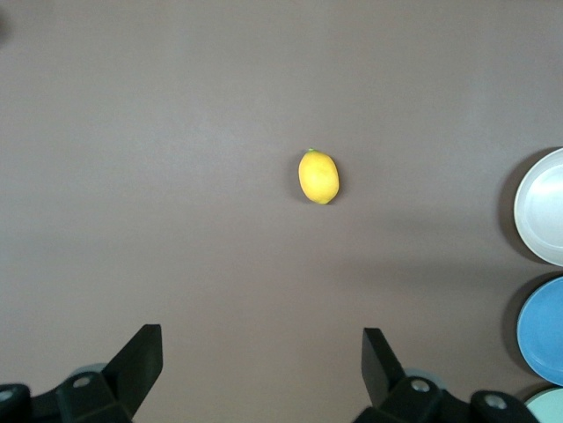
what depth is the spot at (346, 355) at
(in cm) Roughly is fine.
62cm

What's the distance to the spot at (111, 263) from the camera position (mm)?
637mm

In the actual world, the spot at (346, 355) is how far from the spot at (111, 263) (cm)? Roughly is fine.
47cm

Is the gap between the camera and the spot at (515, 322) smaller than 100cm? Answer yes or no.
yes

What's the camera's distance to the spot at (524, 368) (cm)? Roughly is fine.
60cm

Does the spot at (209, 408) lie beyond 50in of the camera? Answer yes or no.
no

